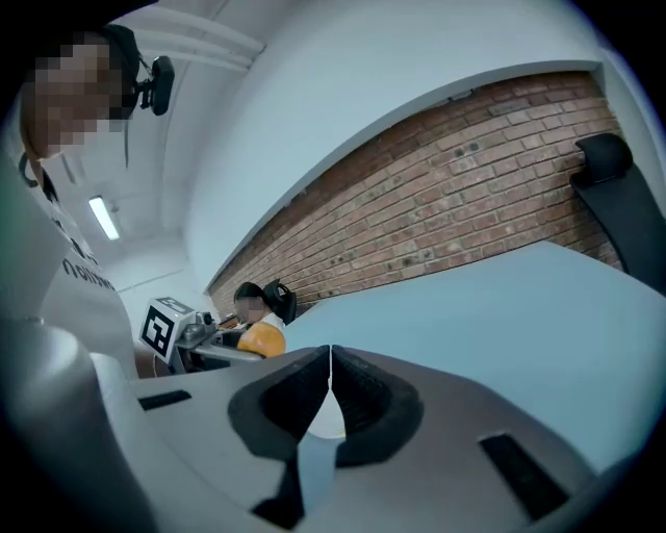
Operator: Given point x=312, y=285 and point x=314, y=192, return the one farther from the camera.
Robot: point x=312, y=285
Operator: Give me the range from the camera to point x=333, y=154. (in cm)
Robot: 62.5
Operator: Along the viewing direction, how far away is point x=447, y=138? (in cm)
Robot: 44.8
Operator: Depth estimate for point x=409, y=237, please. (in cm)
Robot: 66.1
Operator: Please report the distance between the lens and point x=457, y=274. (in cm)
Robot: 51.6
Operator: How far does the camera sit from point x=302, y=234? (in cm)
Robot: 100.1
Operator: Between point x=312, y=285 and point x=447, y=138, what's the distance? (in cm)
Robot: 108.6
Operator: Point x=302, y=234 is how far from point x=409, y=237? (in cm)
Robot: 64.6
